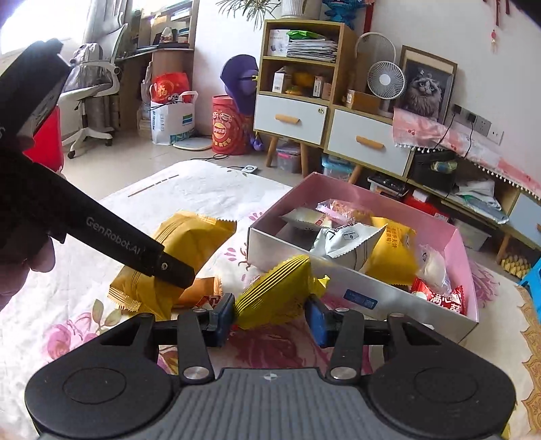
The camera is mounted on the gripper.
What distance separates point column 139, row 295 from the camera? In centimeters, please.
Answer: 16.2 cm.
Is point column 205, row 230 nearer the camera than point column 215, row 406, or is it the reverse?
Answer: Point column 215, row 406.
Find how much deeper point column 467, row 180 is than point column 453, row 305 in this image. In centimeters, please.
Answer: 65.1 cm.
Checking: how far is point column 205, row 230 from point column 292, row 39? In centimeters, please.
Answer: 114.2 cm.
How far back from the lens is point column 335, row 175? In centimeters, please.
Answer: 118.0 cm.
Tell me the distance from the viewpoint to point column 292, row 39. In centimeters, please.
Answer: 88.1 cm.
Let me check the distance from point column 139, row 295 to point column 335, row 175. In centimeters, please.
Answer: 115.2 cm.
